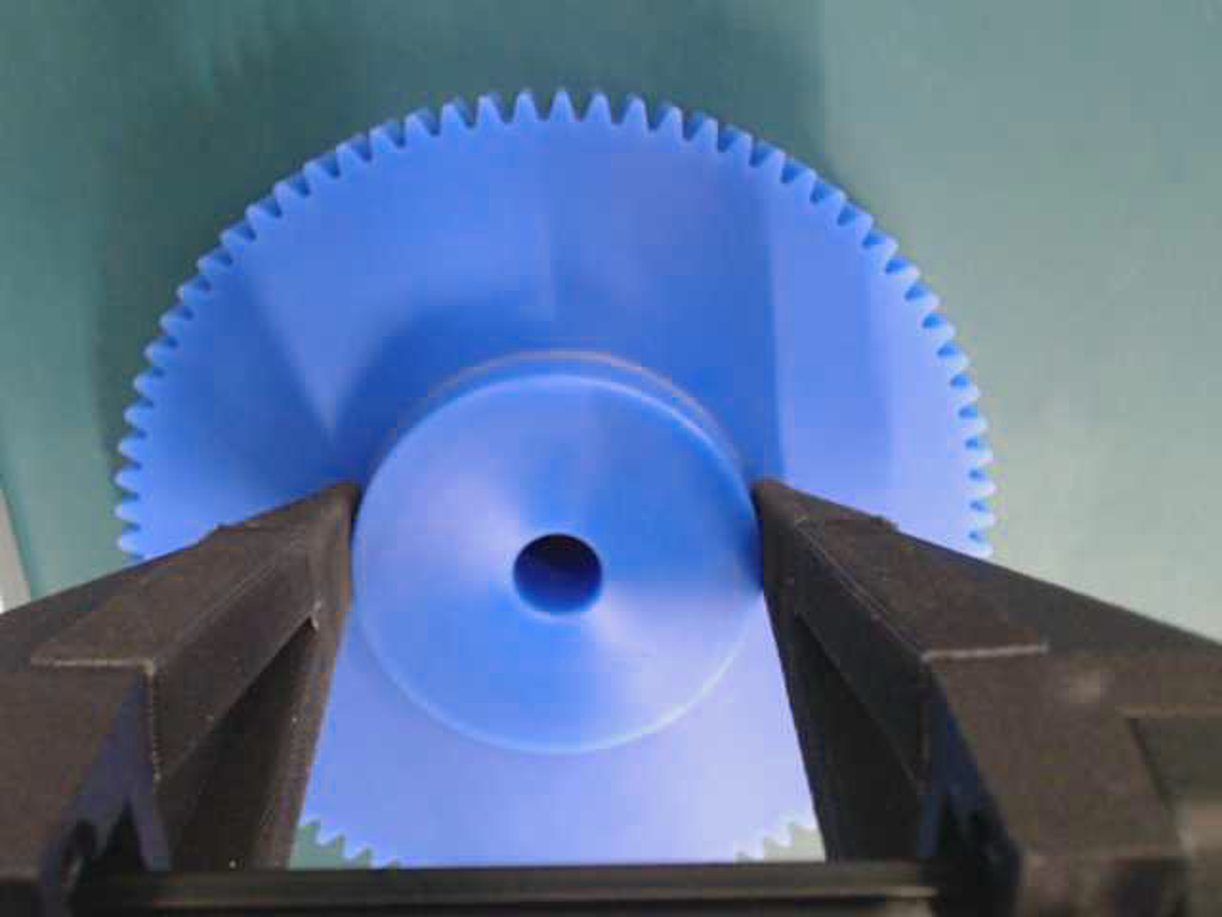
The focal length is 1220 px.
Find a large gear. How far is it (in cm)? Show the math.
Pixel: (554, 325)
Edge pixels: (120, 484), (979, 471)
Size in the image = sqrt((979 - 120)^2 + (484 - 471)^2) = 859 px
True size: about 12.3 cm
Distance = focal length * true size / size in the image = 1220 * 12.3 / 859 = 17.5 cm
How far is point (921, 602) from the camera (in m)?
0.11
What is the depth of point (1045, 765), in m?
0.09
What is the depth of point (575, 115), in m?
0.17
